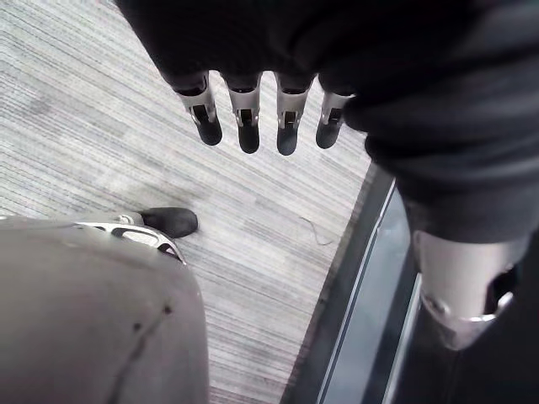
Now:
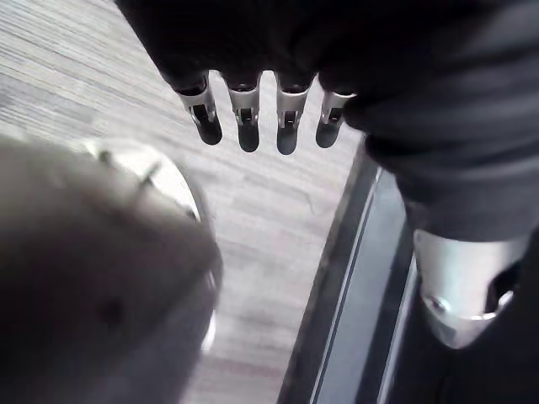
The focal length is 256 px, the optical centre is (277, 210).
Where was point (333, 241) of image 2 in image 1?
[334, 273]
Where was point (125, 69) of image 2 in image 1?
[160, 93]
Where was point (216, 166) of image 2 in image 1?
[230, 188]
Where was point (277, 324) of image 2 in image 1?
[274, 356]
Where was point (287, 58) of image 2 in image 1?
on the gripper
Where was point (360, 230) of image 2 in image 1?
[364, 261]
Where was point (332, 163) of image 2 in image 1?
[337, 197]
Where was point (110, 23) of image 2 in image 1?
hidden
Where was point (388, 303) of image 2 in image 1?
[387, 340]
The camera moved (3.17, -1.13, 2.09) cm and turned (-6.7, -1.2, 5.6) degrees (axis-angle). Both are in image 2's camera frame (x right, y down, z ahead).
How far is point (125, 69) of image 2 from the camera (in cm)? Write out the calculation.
Match in image 1: (160, 93)
Lens distortion: small
Without the rotation = (160, 93) rotated by (6.7, 1.2, -5.6) degrees = (147, 69)
Disparity in x = 147 − 125 = 22 px
Pixels from centre = 147 − 277 = -130 px
Depth = (focal length × move right − pixels from centre × move ahead) ÷ disparity = (256 × 3.17 − (-130) × 2.09) ÷ 22 = (811.52 − (-271.7)) ÷ 22 = 1083.22 ÷ 22 = 49.2 cm
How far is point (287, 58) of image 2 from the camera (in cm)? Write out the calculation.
Match in image 1: it moves with the camera, so can't triangulate
Depth by eye ≈ 7.3 cm
